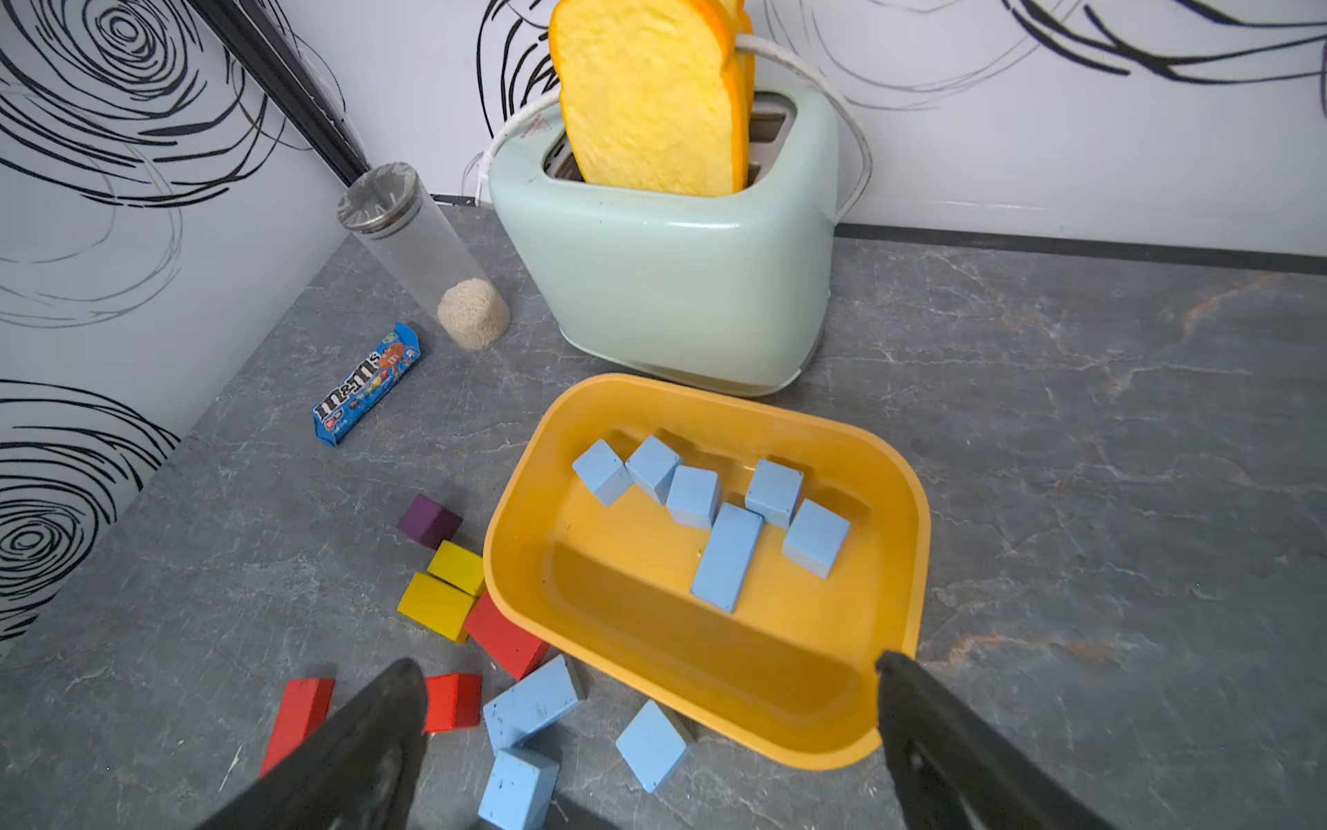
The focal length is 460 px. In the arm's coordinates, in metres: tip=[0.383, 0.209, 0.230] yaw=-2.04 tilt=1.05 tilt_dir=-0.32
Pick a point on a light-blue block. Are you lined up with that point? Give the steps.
Light-blue block: at (730, 548)
Where the gripper would land, going straight down: (733, 709)
Offset right in the image ≈ 0.002 m
Offset up in the image ≈ 0.085 m
Image right, in the arm's axes = (cos(yaw), sin(yaw)) = (cos(-2.04), sin(-2.04)) = (-0.452, -0.892)
Image up, in the arm's axes = (-sin(yaw), cos(yaw)) = (0.892, -0.452)
Move = offset right · image right + offset up · image up = 0.002 · (-0.452, -0.892) + 0.085 · (0.892, -0.452) = (0.075, -0.040) m
New position = tip + move = (0.383, 0.209) + (0.075, -0.040) = (0.458, 0.169) m
Distance to move = √(0.075² + (-0.040)²) = 0.085 m
Lined up (within 0.02 m)? 0.085 ≥ 0.02, so no
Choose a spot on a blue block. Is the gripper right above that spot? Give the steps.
Blue block: at (652, 741)
Where the gripper would land, going straight down: (733, 709)
Offset right in the image ≈ -0.048 m
Offset up in the image ≈ -0.013 m
Image right, in the arm's axes = (cos(yaw), sin(yaw)) = (cos(-2.04), sin(-2.04)) = (-0.452, -0.892)
Image up, in the arm's axes = (-sin(yaw), cos(yaw)) = (0.892, -0.452)
Move = offset right · image right + offset up · image up = -0.048 · (-0.452, -0.892) + (-0.013) · (0.892, -0.452) = (0.010, 0.049) m
New position = tip + move = (0.383, 0.209) + (0.010, 0.049) = (0.393, 0.258) m
Distance to move = √(0.010² + 0.049²) = 0.050 m
Lined up (within 0.02 m)? 0.050 ≥ 0.02, so no
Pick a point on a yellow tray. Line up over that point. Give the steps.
Yellow tray: at (767, 669)
Where the gripper would land, going straight down: (733, 709)
Offset right in the image ≈ 0.017 m
Offset up in the image ≈ 0.021 m
Image right, in the arm's axes = (cos(yaw), sin(yaw)) = (cos(-2.04), sin(-2.04)) = (-0.452, -0.892)
Image up, in the arm's axes = (-sin(yaw), cos(yaw)) = (0.892, -0.452)
Move = offset right · image right + offset up · image up = 0.017 · (-0.452, -0.892) + 0.021 · (0.892, -0.452) = (0.011, -0.025) m
New position = tip + move = (0.383, 0.209) + (0.011, -0.025) = (0.394, 0.184) m
Distance to move = √(0.011² + (-0.025)²) = 0.027 m
Lined up to begin with (within 0.02 m)? 0.027 ≥ 0.02, so no
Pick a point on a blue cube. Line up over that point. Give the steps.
Blue cube: at (776, 482)
Where the gripper would land, going straight down: (733, 709)
Offset right in the image ≈ 0.036 m
Offset up in the image ≈ 0.119 m
Image right, in the arm's axes = (cos(yaw), sin(yaw)) = (cos(-2.04), sin(-2.04)) = (-0.452, -0.892)
Image up, in the arm's axes = (-sin(yaw), cos(yaw)) = (0.892, -0.452)
Move = offset right · image right + offset up · image up = 0.036 · (-0.452, -0.892) + 0.119 · (0.892, -0.452) = (0.090, -0.086) m
New position = tip + move = (0.383, 0.209) + (0.090, -0.086) = (0.473, 0.123) m
Distance to move = √(0.090² + (-0.086)²) = 0.124 m
Lined up to begin with (within 0.02 m)? 0.124 ≥ 0.02, so no
